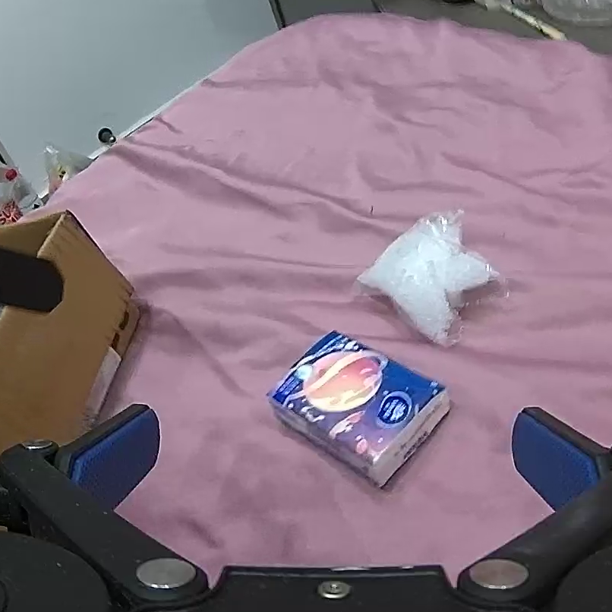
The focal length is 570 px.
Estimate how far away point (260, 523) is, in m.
0.238
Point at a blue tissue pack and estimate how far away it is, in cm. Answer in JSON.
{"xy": [360, 407], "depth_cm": 24.0}
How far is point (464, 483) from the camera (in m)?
0.227
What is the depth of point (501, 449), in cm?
23.3
